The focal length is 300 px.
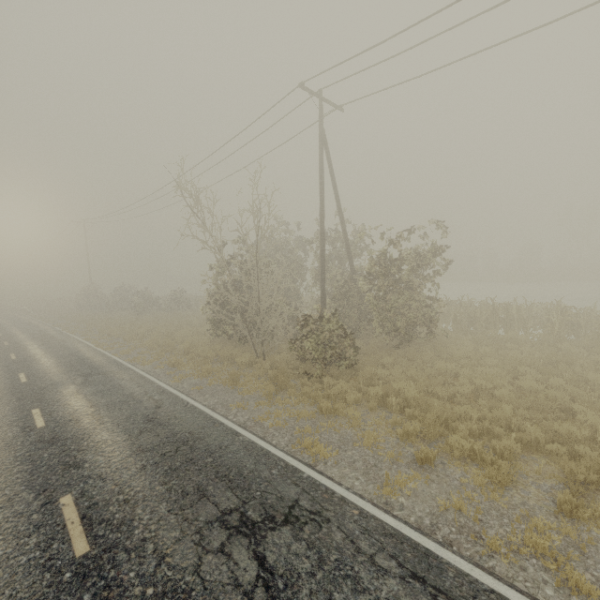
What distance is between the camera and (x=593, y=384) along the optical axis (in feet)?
31.3

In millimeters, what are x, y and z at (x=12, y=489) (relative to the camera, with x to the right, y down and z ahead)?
(-5852, 3866, 6109)

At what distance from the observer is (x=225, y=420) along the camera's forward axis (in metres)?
8.52

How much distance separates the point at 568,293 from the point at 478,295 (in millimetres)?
7334

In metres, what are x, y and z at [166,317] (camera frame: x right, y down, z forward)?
(-12.73, 1.65, 28.58)

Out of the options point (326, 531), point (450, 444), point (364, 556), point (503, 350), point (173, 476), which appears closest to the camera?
point (364, 556)

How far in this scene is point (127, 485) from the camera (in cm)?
601

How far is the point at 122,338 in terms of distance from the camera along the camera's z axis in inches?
840

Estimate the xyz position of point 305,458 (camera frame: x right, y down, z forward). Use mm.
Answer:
(117, 3592, 6781)

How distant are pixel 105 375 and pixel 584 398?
16.9 meters

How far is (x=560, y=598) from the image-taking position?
3.76 meters

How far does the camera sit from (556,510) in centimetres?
497

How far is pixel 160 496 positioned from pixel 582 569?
6.68 m

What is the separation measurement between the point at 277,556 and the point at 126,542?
2.44 metres

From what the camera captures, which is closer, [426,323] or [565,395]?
[565,395]

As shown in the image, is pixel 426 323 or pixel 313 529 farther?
pixel 426 323

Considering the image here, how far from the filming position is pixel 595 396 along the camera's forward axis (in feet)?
28.3

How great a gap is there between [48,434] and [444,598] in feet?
32.0

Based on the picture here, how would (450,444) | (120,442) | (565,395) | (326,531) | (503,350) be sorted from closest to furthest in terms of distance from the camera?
(326,531) < (450,444) < (120,442) < (565,395) < (503,350)

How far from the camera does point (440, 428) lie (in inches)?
292

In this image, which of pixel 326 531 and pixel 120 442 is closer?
pixel 326 531

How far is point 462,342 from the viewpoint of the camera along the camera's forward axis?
1372 centimetres

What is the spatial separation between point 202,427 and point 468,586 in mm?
6472
